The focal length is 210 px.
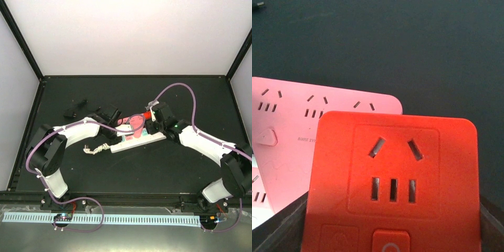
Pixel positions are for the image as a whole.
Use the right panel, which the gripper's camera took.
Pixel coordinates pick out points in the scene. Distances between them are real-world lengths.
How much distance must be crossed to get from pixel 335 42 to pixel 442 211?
0.861ft

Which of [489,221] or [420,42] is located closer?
[489,221]

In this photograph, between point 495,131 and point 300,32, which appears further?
point 300,32

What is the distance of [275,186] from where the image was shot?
6.09 inches

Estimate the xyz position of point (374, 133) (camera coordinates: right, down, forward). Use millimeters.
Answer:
(-1, 3, 73)

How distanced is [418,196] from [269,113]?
15.3cm

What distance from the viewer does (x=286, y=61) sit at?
0.264 m

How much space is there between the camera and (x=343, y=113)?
0.076 metres

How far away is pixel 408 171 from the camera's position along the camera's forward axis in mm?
70

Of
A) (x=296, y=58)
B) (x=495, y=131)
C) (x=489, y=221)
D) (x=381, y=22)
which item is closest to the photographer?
(x=489, y=221)

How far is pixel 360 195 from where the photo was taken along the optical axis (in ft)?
0.226

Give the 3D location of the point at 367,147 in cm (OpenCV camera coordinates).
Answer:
(-0.4, 0.7, 7.3)

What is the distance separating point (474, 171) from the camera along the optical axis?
69 millimetres

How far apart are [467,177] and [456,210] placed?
0.012 metres

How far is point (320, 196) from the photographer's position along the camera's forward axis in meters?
0.070

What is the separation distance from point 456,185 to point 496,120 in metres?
0.205

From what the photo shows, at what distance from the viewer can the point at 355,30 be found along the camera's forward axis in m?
0.282

